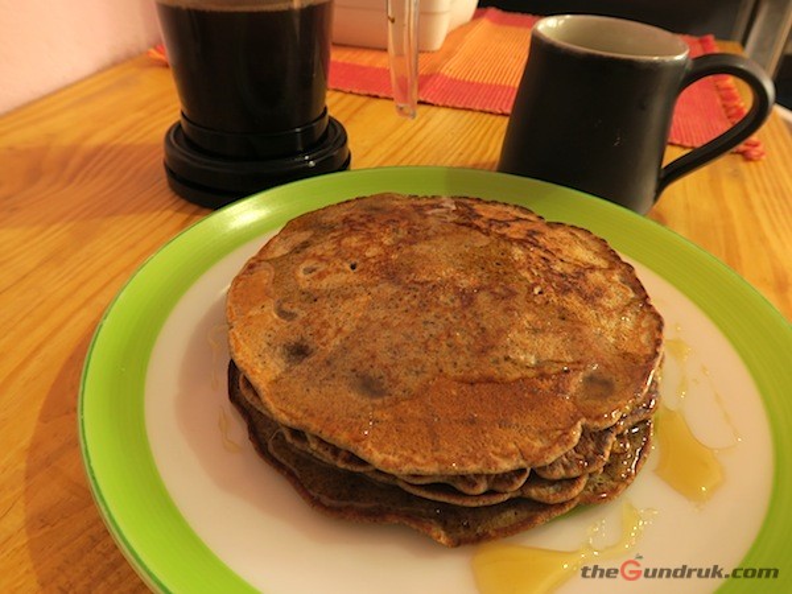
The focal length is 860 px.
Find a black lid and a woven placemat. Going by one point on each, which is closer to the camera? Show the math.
Black lid: at (246, 173), depth ≈ 40.7 cm
Woven placemat: at (503, 64), depth ≈ 61.5 cm
Depths: 40.7 < 61.5
Answer: black lid
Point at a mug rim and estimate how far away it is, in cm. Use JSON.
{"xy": [611, 44], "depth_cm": 41.3}
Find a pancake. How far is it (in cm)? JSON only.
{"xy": [444, 364], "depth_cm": 29.0}
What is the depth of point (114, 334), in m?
0.31
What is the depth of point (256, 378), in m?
0.29
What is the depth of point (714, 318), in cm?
33.5
